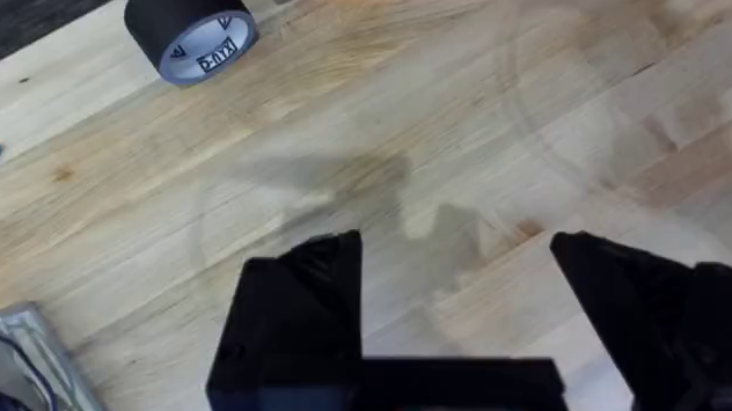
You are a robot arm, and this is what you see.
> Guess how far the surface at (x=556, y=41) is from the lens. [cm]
Around 43.0 centimetres.
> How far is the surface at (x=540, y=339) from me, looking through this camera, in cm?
Around 42.4 centimetres.
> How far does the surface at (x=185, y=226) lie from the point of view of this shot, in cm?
Around 40.5 centimetres.
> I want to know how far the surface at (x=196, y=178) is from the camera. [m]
Around 0.406 metres.
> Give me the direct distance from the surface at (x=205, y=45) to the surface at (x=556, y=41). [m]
Around 0.346 metres.
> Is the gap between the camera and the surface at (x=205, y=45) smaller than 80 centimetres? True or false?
True.
